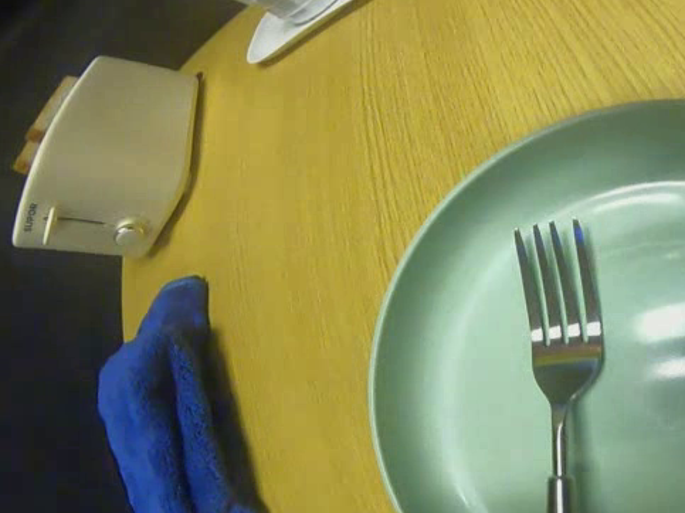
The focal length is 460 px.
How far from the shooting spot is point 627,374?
0.113 meters

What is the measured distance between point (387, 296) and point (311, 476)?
0.122 metres

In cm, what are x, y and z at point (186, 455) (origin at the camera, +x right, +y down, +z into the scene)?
(-9.9, 11.1, 23.1)

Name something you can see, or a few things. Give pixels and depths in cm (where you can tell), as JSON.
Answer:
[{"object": "white coaster", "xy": [271, 38]}, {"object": "yellow wooden table", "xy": [528, 21], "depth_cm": 19.0}, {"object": "blue cloth", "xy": [173, 418], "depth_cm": 23.9}, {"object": "cream toaster", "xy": [104, 162]}, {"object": "silver fork", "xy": [560, 325], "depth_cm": 12.8}]

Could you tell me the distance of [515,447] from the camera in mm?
132

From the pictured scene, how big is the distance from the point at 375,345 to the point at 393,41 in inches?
8.11

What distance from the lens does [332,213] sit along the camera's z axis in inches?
9.19

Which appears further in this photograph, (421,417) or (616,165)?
(421,417)

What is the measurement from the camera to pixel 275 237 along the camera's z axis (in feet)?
0.871

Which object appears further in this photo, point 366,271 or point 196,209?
point 196,209

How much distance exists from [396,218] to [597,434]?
12.9 centimetres

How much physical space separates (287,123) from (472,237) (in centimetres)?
19.6

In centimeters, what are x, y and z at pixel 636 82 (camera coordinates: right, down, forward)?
(9.7, -8.3, 14.2)

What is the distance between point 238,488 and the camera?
0.780 feet

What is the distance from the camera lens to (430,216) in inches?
5.94

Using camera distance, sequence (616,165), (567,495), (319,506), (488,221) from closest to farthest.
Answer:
1. (567,495)
2. (616,165)
3. (488,221)
4. (319,506)

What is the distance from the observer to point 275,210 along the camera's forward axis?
0.897 feet

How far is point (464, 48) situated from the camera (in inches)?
8.26
